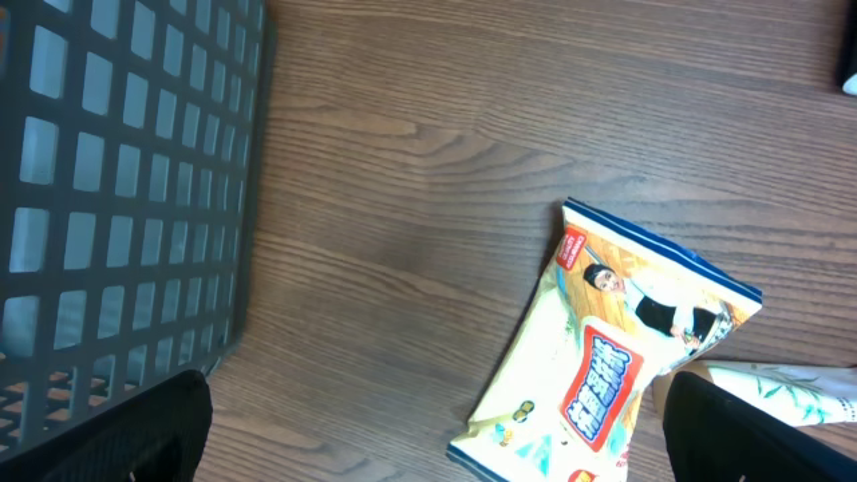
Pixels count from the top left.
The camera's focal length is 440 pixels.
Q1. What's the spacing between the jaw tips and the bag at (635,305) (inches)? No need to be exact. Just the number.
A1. 9

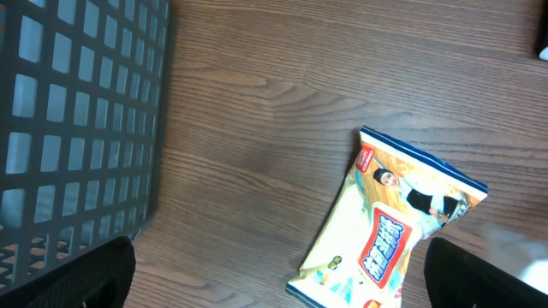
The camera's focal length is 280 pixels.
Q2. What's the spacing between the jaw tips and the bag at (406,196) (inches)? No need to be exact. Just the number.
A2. 9

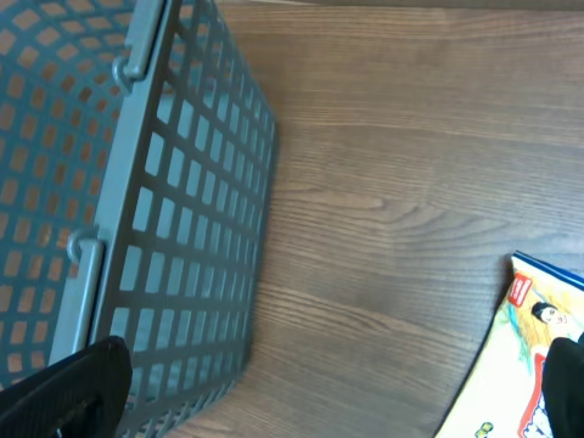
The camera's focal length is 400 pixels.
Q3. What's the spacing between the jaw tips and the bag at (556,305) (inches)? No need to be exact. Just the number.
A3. 12

